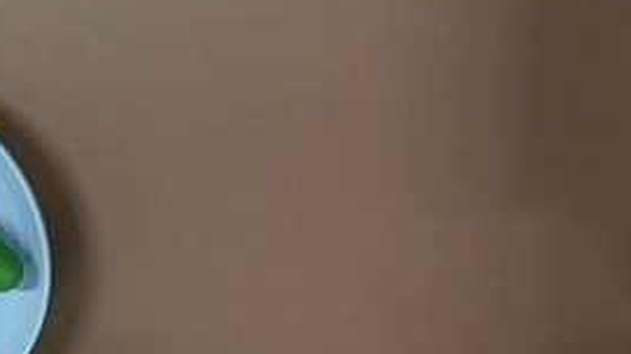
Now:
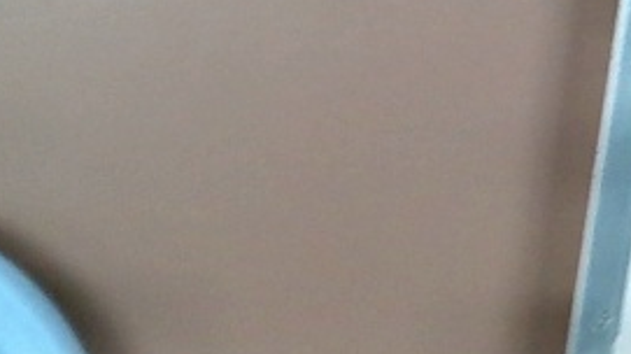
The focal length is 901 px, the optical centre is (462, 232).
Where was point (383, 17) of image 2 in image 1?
out of view
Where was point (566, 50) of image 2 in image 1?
out of view
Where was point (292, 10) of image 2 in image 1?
out of view
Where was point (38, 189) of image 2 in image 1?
out of view
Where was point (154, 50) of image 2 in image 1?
out of view
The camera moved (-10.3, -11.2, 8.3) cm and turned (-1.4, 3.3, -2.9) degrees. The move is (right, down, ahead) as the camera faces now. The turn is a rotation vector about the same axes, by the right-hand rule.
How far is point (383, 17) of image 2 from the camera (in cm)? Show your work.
In image 1: out of view, so can't triangulate
Depth: about 41.2 cm
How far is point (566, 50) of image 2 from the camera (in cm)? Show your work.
In image 1: out of view, so can't triangulate
Depth: about 42.1 cm
